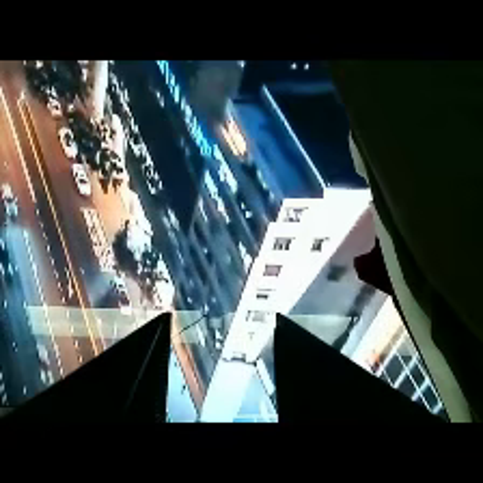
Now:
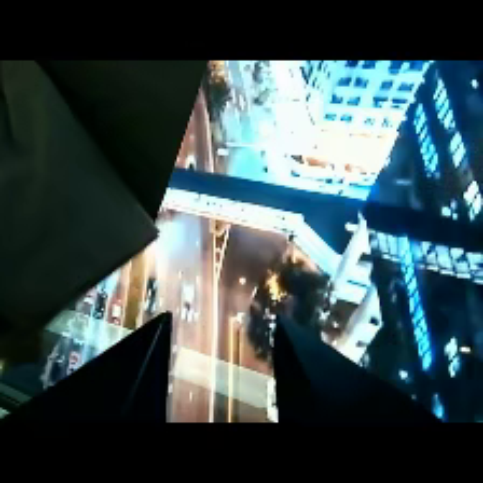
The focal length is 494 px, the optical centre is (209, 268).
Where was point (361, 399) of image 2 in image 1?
on the gripper
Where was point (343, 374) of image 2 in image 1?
on the gripper
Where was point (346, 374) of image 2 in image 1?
on the gripper
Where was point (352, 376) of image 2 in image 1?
on the gripper
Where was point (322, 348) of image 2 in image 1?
on the gripper
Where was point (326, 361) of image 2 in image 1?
on the gripper
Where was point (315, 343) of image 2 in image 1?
on the gripper
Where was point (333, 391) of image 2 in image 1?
on the gripper
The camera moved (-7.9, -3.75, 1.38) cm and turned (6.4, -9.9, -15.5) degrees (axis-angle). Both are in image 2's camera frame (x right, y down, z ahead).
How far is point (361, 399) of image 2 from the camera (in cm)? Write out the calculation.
Same point in image 1: it moves with the camera, so can't triangulate
Estimated depth ~ 10.6 cm
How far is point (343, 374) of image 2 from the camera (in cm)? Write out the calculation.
Same point in image 1: it moves with the camera, so can't triangulate
Estimated depth ~ 11.8 cm
